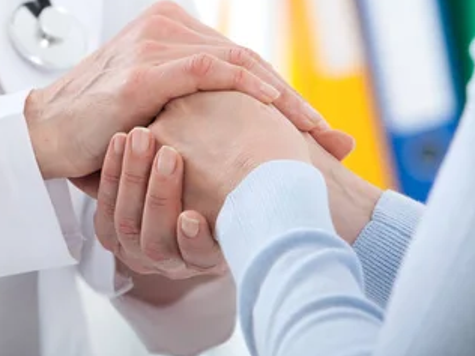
Q: How much jaw opening does the stethoscope chest piece require? Answer in a sentence.
A: The real width of the stethoscope chest piece is roughly 4 cm.
Q: Of the two, the yellow binder seen at (331,29) and the stethoscope chest piece, which is closest to the camera? Answer in a sentence.
A: Measured from the camera, the closer of the yellow binder seen at (331,29) and the stethoscope chest piece is the stethoscope chest piece.
Q: I need the actual distance from the stethoscope chest piece seen at (48,38) to the yellow binder seen at (331,29), not the on-screen one. Answer in a sentence.
A: The straight-line distance between the stethoscope chest piece seen at (48,38) and the yellow binder seen at (331,29) is 55 cm.
